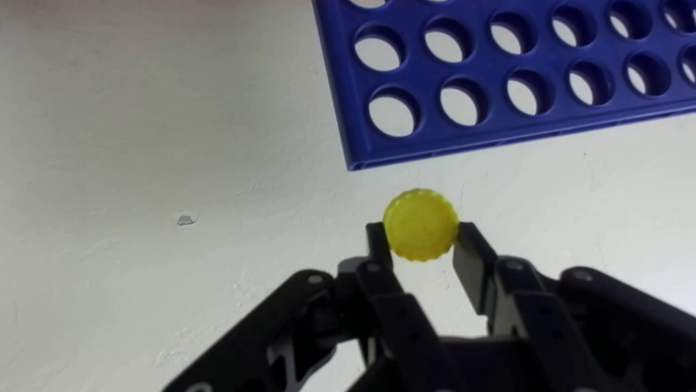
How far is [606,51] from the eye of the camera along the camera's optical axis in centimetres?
20.4

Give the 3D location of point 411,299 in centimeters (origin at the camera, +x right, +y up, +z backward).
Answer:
(1.6, -2.6, -10.2)

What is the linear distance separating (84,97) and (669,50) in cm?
41.7

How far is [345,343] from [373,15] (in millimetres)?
294

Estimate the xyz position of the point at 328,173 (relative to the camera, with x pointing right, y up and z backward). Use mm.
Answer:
(-22, 25, -395)

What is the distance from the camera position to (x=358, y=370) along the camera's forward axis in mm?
378

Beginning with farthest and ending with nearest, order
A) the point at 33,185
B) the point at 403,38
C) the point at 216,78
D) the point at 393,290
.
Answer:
the point at 216,78 → the point at 33,185 → the point at 403,38 → the point at 393,290

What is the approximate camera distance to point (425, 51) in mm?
188

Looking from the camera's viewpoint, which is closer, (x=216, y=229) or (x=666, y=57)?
(x=666, y=57)

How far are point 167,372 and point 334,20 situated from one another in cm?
30.4

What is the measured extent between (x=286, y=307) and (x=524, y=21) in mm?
183

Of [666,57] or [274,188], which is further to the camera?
[274,188]

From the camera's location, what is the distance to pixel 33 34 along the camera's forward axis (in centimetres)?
33.7

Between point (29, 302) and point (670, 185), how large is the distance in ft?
2.34

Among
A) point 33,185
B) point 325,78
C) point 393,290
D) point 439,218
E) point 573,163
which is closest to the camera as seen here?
point 393,290

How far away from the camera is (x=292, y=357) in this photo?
10.1cm

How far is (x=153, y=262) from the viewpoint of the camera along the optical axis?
337 mm

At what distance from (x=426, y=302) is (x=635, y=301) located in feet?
1.00

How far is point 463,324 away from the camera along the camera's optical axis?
40.9cm

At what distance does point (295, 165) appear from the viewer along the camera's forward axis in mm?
387

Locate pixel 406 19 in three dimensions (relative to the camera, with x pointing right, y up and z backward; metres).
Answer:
(0.026, 0.084, -0.188)

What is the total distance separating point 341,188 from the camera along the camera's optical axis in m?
0.40
